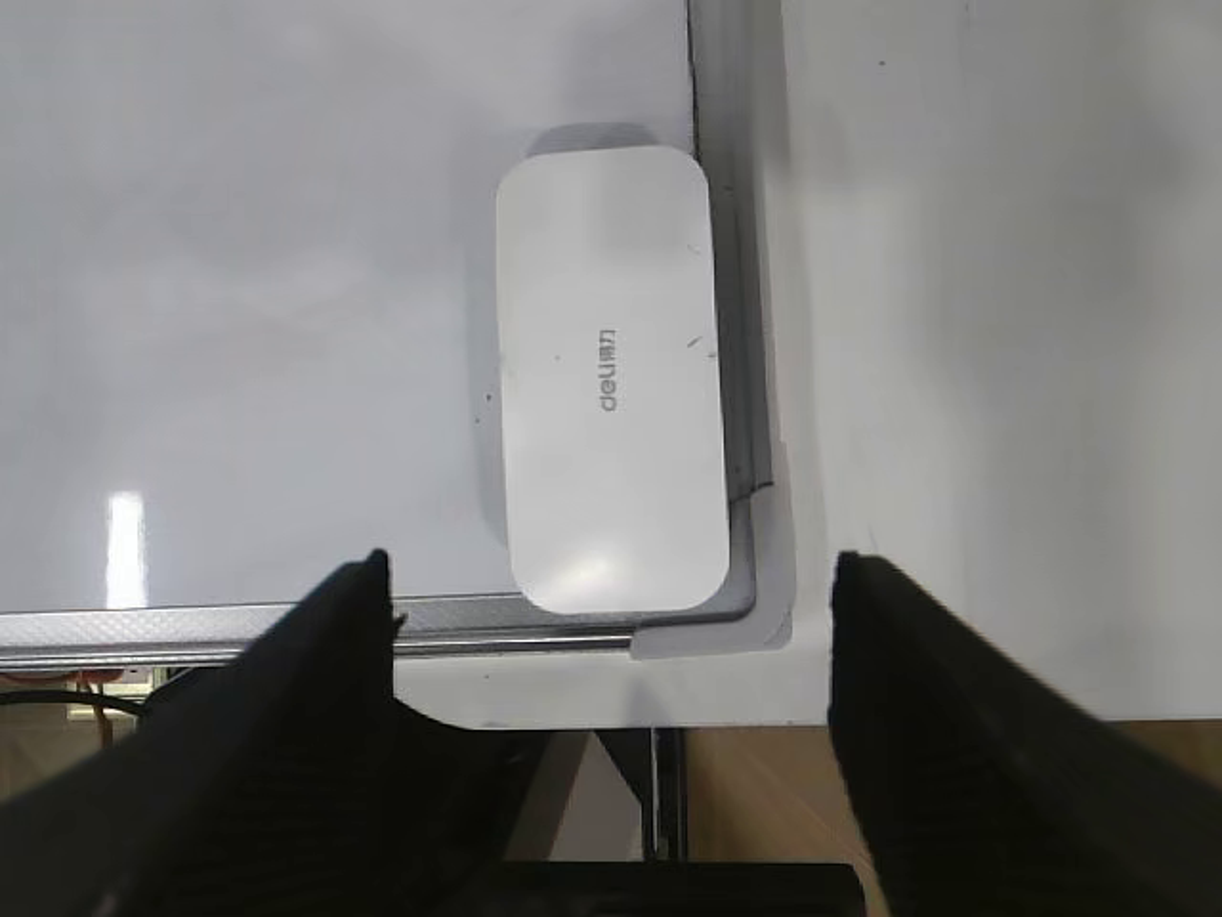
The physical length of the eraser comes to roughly 0.137 metres.
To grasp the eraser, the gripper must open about 0.062 metres.
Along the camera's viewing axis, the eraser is 0.264 metres out.
